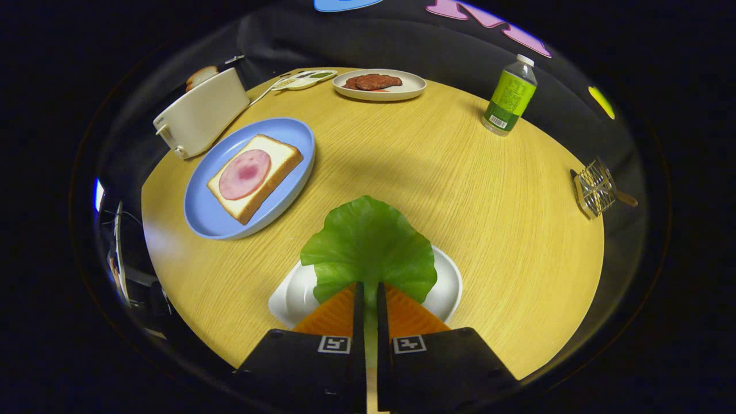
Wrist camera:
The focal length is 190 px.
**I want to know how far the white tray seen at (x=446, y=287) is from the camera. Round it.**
Maybe 15 cm.

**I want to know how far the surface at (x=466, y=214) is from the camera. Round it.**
Maybe 19 cm.

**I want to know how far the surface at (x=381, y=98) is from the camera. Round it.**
Maybe 27 cm.

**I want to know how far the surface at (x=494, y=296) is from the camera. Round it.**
Maybe 15 cm.

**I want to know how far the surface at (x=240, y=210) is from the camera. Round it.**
Maybe 16 cm.

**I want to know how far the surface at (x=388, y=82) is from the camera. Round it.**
Maybe 31 cm.

